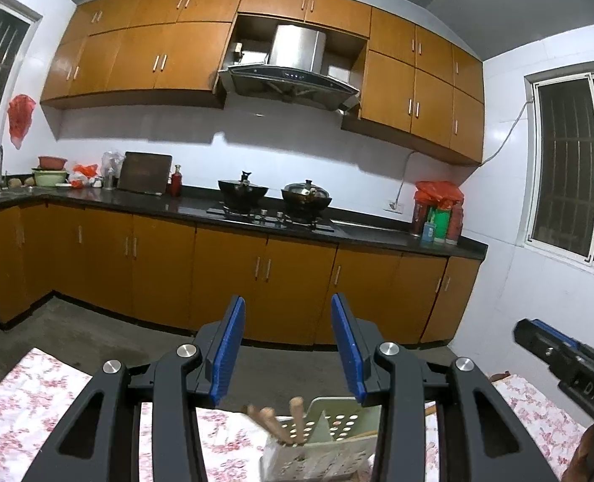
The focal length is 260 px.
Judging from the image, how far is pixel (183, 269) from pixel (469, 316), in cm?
202.1 cm
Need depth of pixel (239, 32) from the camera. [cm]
139.4 cm
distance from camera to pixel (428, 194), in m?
1.850 m
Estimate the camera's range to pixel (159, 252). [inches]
50.6 in
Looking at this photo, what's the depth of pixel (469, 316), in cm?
161.3 cm
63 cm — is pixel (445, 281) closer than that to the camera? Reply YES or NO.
NO
